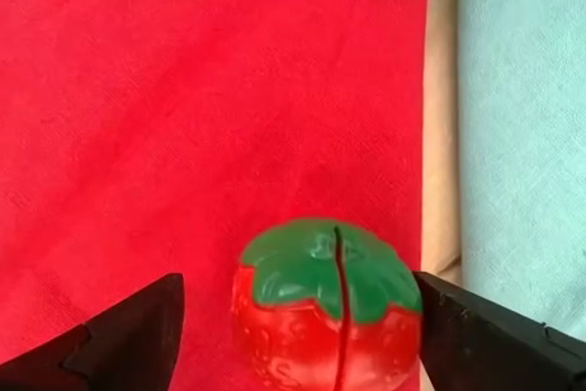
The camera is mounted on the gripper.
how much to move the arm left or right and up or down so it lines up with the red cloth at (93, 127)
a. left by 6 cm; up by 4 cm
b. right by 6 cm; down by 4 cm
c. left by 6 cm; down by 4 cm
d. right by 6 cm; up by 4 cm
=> a
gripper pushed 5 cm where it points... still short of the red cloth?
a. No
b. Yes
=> a
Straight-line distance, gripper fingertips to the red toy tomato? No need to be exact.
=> 3 cm.
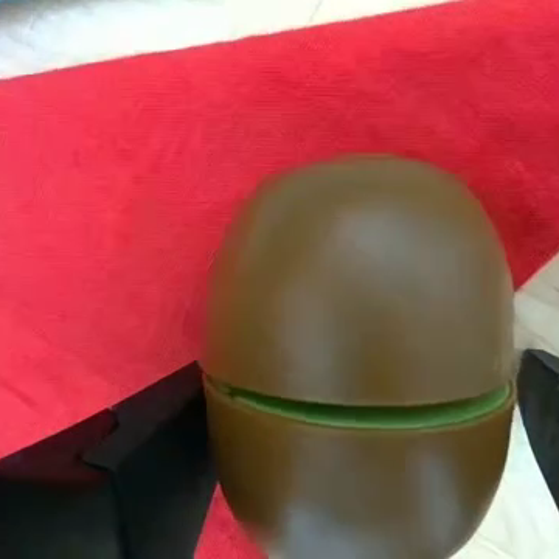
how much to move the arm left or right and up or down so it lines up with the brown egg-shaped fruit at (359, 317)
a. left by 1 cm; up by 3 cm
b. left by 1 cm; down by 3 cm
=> a
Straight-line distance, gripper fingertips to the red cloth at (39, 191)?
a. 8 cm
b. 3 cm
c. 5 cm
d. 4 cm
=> a
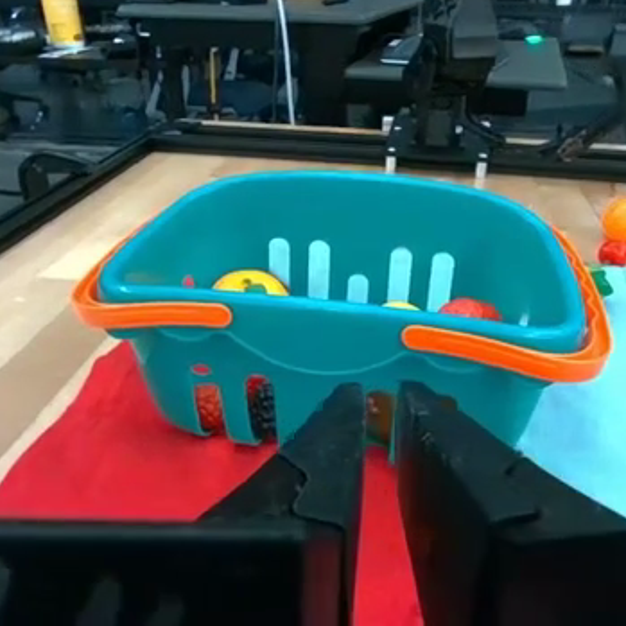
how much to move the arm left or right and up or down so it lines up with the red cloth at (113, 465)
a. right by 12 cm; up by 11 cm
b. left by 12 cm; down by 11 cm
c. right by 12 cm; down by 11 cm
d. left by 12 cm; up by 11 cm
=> b
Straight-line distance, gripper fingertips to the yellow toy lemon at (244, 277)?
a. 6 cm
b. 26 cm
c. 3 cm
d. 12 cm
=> b
